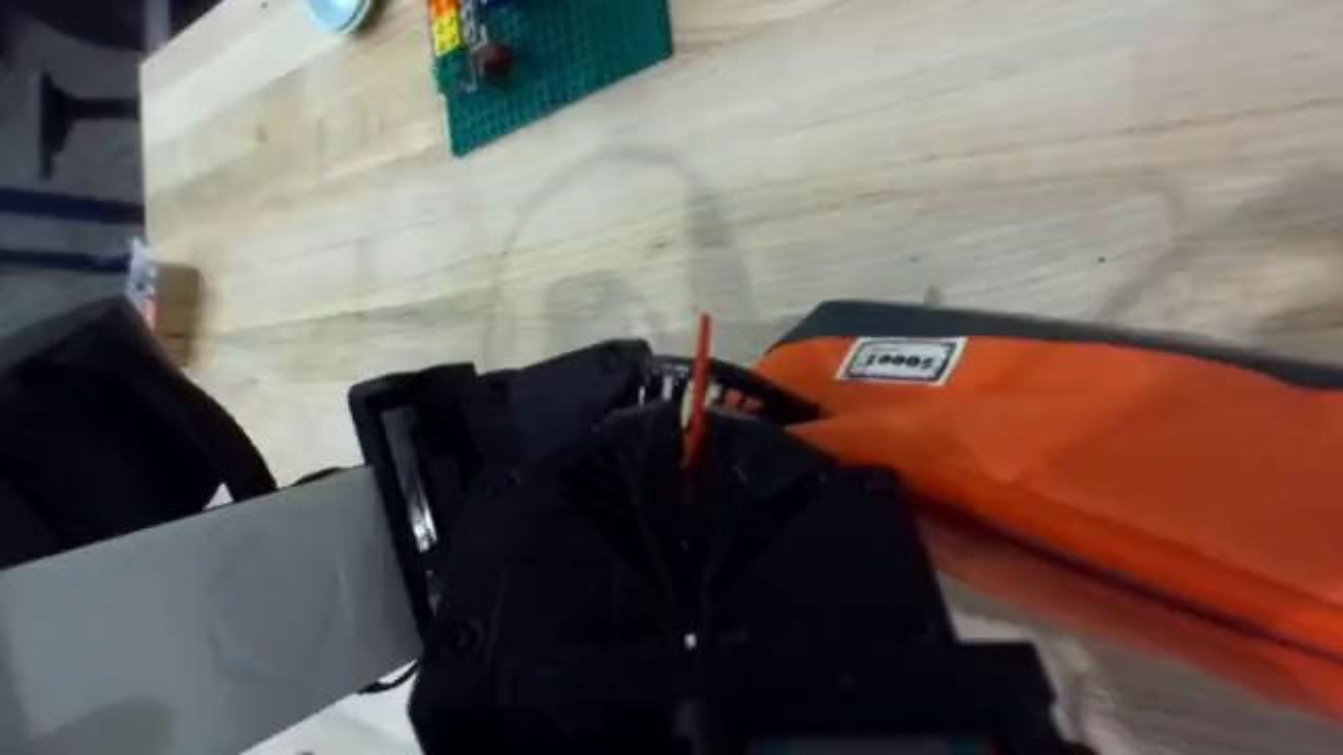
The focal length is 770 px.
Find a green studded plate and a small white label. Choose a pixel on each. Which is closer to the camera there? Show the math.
Green studded plate: at (559, 42), depth ≈ 38.6 cm
Small white label: at (903, 361), depth ≈ 23.4 cm
Comparison: 23.4 < 38.6
Answer: small white label
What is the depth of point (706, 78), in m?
0.336
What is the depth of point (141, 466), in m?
0.207
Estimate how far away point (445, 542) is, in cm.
21.2
